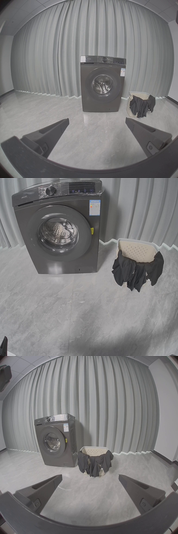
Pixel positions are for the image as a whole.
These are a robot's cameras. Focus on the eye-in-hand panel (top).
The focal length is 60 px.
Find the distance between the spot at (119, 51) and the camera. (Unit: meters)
About 1.039 m.
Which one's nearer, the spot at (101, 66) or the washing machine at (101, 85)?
The spot at (101, 66).
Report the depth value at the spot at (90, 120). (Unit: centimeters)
About 80.0 cm.
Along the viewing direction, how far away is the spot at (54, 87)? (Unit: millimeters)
About 1451 mm.
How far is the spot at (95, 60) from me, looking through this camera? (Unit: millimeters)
About 682 mm.
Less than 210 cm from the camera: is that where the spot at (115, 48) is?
Yep.
